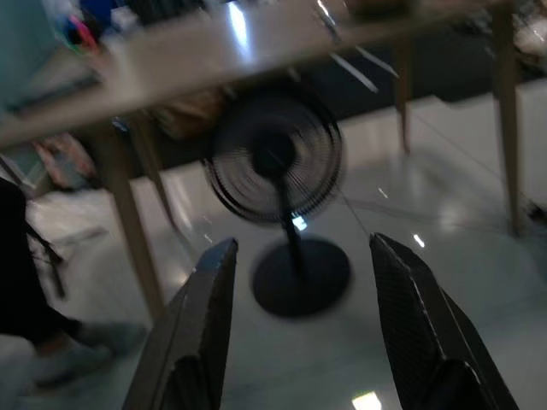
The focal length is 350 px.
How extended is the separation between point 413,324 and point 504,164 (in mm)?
1089

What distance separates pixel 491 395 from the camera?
0.200 ft

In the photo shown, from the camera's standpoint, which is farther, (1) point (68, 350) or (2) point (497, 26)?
(1) point (68, 350)

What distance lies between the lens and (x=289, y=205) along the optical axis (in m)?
0.827

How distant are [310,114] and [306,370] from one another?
24.63 inches

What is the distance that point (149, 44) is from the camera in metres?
0.825

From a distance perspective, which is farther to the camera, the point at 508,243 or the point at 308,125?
the point at 508,243

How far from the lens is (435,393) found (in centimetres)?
7.0

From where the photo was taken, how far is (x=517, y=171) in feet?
3.183

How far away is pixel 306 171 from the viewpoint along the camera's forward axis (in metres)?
0.839

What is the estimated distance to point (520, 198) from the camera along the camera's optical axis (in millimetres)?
1018

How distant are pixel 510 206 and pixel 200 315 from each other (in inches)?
46.97

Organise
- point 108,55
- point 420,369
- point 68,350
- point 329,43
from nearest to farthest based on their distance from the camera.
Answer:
1. point 420,369
2. point 329,43
3. point 108,55
4. point 68,350

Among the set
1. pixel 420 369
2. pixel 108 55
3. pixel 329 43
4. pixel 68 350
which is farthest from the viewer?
pixel 68 350

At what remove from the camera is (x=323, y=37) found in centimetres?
60.1

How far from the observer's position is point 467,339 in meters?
0.070

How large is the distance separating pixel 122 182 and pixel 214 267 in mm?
680

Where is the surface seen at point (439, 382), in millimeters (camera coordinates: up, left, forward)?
(-35, -32, 69)

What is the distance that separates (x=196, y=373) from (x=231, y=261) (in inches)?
1.45

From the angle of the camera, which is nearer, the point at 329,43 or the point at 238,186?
the point at 329,43

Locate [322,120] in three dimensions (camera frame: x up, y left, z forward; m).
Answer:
(0.196, -0.104, 0.817)

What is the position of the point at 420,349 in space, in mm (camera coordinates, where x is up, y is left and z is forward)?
(-31, -30, 74)

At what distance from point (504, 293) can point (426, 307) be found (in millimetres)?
1016
